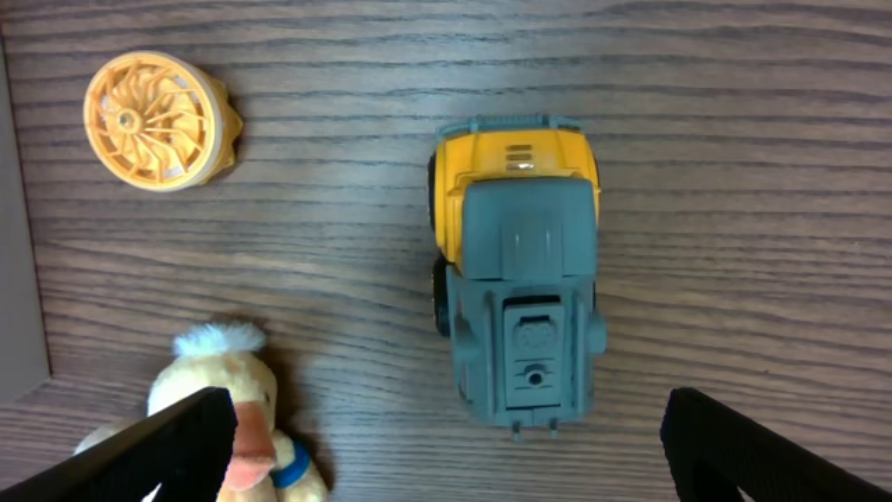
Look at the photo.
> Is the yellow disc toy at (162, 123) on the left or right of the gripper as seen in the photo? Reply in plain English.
The yellow disc toy at (162, 123) is positioned to the gripper's left.
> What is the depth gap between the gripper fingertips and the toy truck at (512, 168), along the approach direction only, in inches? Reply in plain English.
The fingertips would come level with the toy truck at (512, 168) after a forward move of 2.8 in.
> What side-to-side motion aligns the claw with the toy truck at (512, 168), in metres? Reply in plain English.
The off-center distance of the toy truck at (512, 168) from the gripper centerline is 0.022 m to the right.
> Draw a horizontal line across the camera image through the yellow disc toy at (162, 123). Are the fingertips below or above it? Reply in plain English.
The fingertips appear below the yellow disc toy at (162, 123) in the camera image.
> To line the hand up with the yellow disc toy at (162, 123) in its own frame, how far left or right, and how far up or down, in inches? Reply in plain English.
The sideways and vertical offset from the gripper's axis to the yellow disc toy at (162, 123) is 4.2 in to the left and 1.7 in up.
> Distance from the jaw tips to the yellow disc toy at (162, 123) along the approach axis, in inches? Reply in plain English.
Along where the gripper points, the separation between its tips and the yellow disc toy at (162, 123) is 4.0 in.
